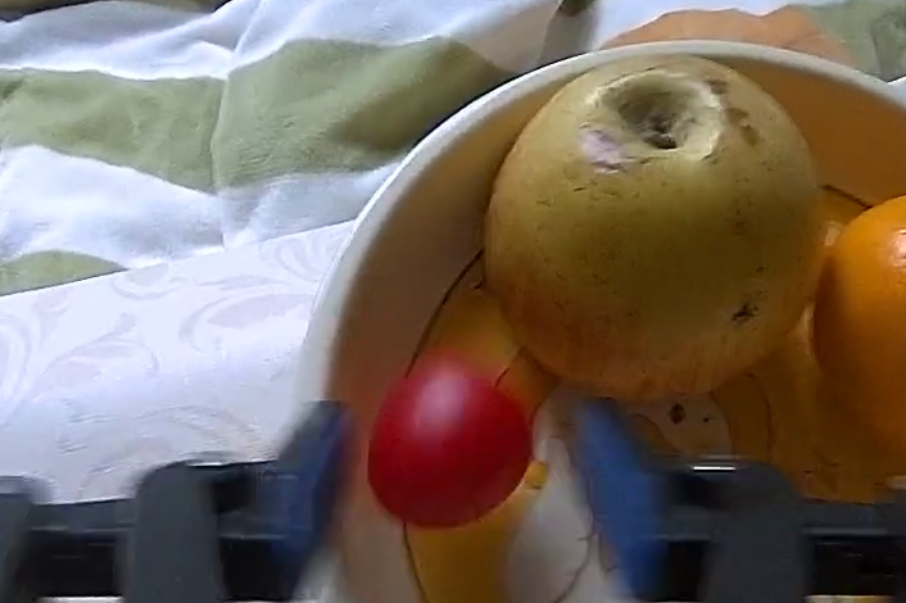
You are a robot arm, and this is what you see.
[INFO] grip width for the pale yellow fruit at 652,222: 7 cm.
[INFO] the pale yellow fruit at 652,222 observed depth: 17 cm.
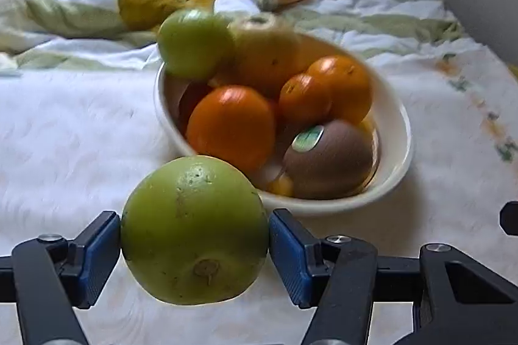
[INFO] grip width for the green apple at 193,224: 4 cm.
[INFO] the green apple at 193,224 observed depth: 12 cm.
